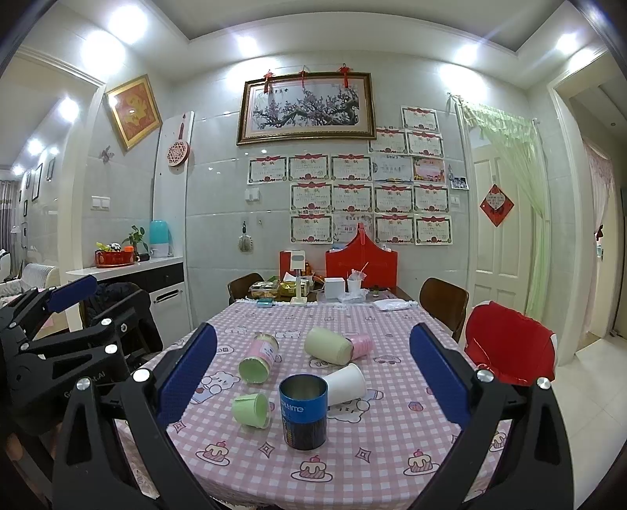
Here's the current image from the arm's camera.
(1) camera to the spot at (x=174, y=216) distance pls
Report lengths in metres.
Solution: 1.663 m
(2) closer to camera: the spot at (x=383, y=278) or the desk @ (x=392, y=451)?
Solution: The desk @ (x=392, y=451)
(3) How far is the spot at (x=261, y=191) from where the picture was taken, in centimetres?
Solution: 159.7 cm
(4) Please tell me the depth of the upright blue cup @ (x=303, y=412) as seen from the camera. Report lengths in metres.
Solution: 0.265 m
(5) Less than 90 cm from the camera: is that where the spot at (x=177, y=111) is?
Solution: No
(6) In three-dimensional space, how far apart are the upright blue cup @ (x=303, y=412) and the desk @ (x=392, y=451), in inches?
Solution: 6.4 in
